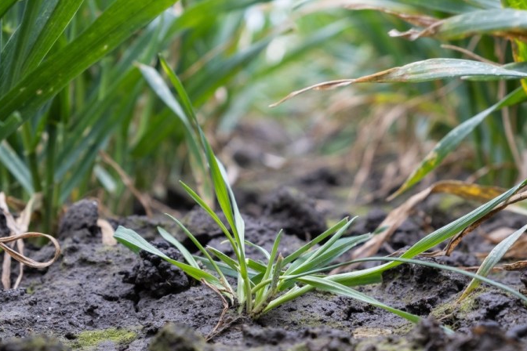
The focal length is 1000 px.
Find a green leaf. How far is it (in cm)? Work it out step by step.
Pixel: (456, 139)
Edge pixels: (390, 197), (522, 89)
Apparent size = √((522 - 390)² + (197 - 89)²) = 171 px
Actual size ≈ 10.9 cm
Depth = focal length · actual size / apparent size = 1000 · 10.9 / 171 = 63.7 cm
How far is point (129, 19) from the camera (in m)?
0.557
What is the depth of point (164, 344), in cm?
45.6
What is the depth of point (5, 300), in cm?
56.2
